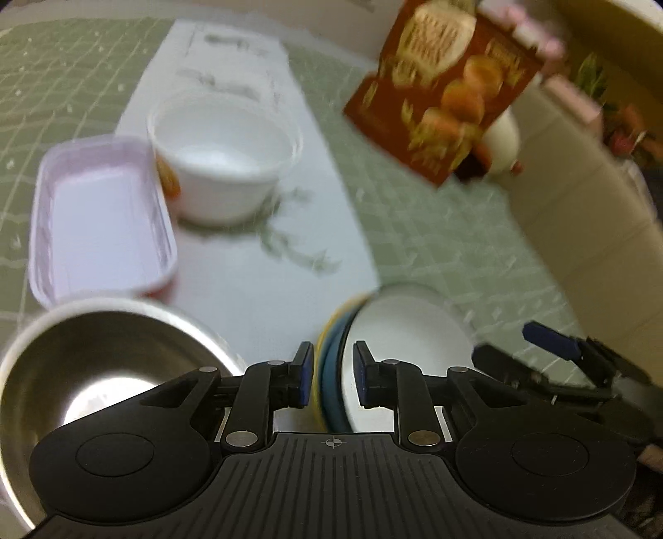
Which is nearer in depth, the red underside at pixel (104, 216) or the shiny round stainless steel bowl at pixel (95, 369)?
the shiny round stainless steel bowl
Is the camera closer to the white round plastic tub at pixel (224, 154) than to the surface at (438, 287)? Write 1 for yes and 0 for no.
1
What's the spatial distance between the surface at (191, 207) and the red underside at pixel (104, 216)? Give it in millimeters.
85mm
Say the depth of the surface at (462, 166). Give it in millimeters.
611mm
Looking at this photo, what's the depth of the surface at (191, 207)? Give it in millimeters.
246mm
